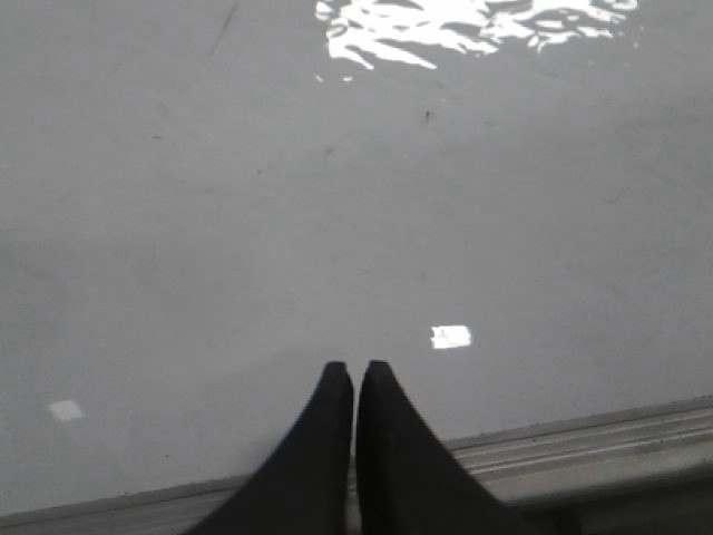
- dist the surface at <451, 125> to the surface at <431, 168>: 1.4 centimeters
- dist the surface at <670, 254> to the surface at <628, 490>: 6.2 centimeters
- dist the surface at <569, 118> to the surface at <489, 64>: 2.7 centimeters
- the surface at <489, 64> distance to camera: 15.6 centimeters
- range to the surface at <628, 490>: 13.7 centimeters
